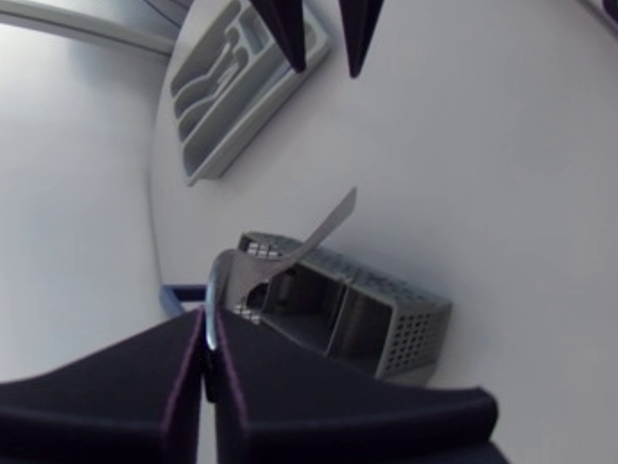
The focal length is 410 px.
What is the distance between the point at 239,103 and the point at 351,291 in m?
0.44

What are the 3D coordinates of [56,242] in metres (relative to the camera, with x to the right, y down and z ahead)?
(-0.523, 0.025, 0.731)

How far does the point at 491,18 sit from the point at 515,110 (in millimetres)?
109

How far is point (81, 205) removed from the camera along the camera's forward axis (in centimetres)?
81.8

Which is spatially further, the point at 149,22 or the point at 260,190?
the point at 149,22

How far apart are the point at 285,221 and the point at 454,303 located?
279 mm

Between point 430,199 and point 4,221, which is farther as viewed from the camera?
point 4,221

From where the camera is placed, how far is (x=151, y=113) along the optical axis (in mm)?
1138

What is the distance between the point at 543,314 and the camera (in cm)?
32.0

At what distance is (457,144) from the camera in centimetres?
40.2

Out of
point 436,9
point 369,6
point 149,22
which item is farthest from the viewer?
point 149,22

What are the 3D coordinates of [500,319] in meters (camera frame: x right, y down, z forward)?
(0.186, 0.081, 0.351)

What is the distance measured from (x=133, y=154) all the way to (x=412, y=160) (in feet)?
2.70

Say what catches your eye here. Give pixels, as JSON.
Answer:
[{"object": "organizer", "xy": [235, 65]}]

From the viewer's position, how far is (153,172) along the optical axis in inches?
37.18

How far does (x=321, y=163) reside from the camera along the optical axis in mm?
540

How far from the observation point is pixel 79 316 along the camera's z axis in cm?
69.2

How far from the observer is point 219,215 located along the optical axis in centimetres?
70.4
